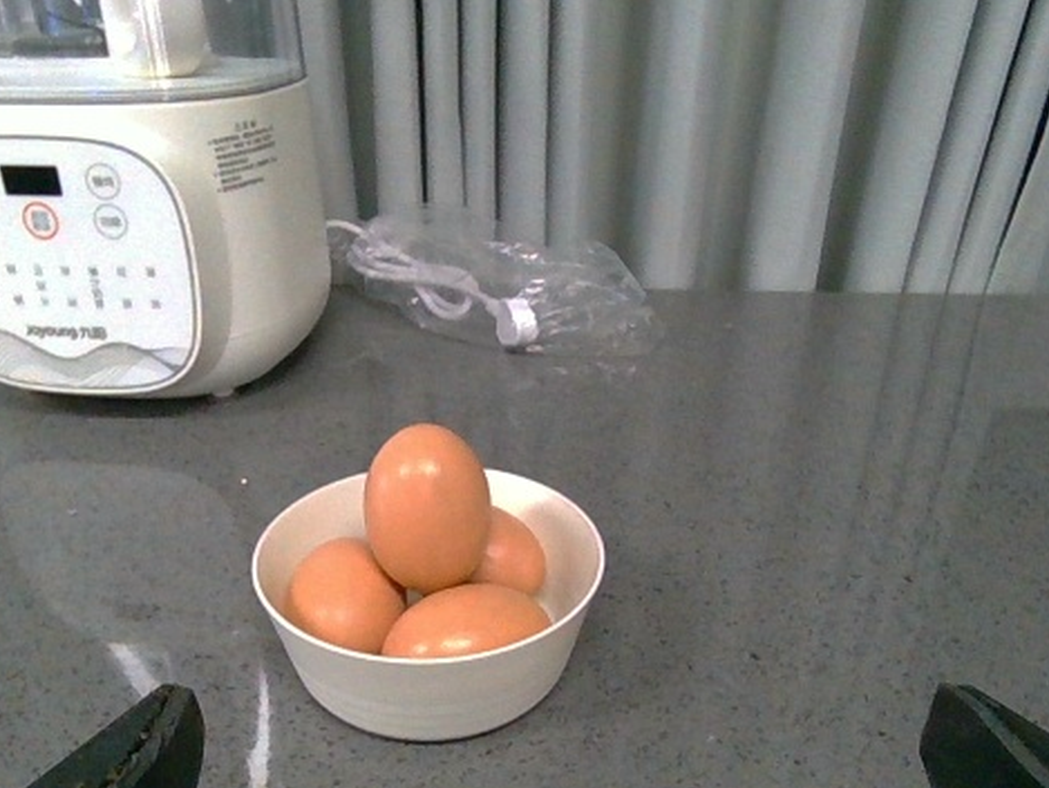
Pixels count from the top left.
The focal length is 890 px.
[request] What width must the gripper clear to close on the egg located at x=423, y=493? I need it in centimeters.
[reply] 4.1
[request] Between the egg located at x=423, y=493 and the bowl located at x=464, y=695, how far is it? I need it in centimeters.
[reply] 6.4
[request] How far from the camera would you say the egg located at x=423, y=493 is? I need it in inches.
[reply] 11.1
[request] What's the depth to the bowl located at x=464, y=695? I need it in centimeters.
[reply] 26.9
